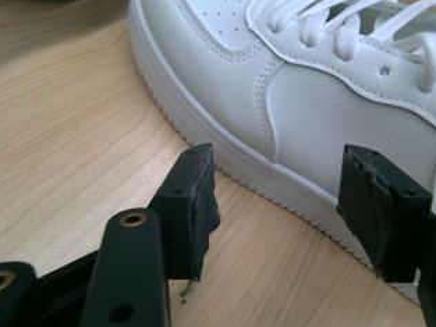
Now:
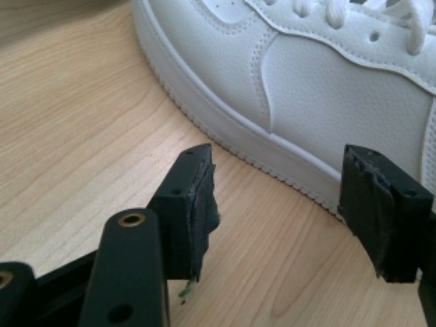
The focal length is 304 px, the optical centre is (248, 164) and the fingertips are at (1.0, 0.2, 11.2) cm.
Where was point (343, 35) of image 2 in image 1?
[352, 68]
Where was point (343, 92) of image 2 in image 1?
[351, 125]
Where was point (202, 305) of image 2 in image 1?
out of view
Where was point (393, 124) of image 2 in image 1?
[403, 160]
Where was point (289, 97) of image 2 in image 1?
[295, 128]
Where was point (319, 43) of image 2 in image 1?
[327, 75]
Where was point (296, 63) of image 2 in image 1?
[302, 94]
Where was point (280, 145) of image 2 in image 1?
[284, 174]
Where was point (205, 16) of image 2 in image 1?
[207, 41]
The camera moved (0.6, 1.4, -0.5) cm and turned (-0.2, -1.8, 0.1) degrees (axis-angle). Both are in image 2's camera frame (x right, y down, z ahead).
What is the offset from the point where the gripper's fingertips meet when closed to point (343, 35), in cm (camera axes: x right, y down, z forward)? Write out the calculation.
In image 1: (352, 68)
Lens distortion: small
Corrected for the turn = (352, 68) rotated by (0.2, 1.8, -0.1) degrees = (363, 66)
Parallax in y = 66 - 35 = 31 px
Pixels from centre = 66 - 164 = -98 px
Depth = (focal length * move down - pixels from centre * move ahead) / parallax = (304 * 1.4 - (-98) * (-0.5)) / 31 = (425.6 - 49) / 31 = 376.6 / 31 = 12.1 cm
Right of the camera = (x - centre x) * depth / focal length = (343 - 248) * 12.1 / 304 = 3.8 cm
Down from the camera = (y - centre y) * depth / focal length = (35 - 164) * 12.1 / 304 = -5.1 cm
Offset = (right, down, depth) - fingertips = (3.8, -5.1, 12.1) - (1.0, 0.2, 11.2) = (2.8, -5.3, 0.9) cm
Would closing now pinch that exact spot? no
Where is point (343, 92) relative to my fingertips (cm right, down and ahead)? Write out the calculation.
In image 1: (351, 125)
Lens distortion: small
Corrected for the turn = (351, 125) rotated by (0.2, 1.8, -0.1) degrees = (362, 123)
Parallax in y = 123 - 92 = 31 px
Pixels from centre = 123 - 164 = -41 px
Depth = (focal length * move down - pixels from centre * move ahead) / parallax = (304 * 1.4 - (-41) * (-0.5)) / 31 = (425.6 - 20.5) / 31 = 405.1 / 31 = 13.1 cm
Right of the camera = (x - centre x) * depth / focal length = (343 - 248) * 13.1 / 304 = 4.1 cm
Down from the camera = (y - centre y) * depth / focal length = (92 - 164) * 13.1 / 304 = -3.1 cm
Offset = (right, down, depth) - fingertips = (4.1, -3.1, 13.1) - (1.0, 0.2, 11.2) = (3.1, -3.3, 1.9) cm
Would closing now pinch that exact spot? no
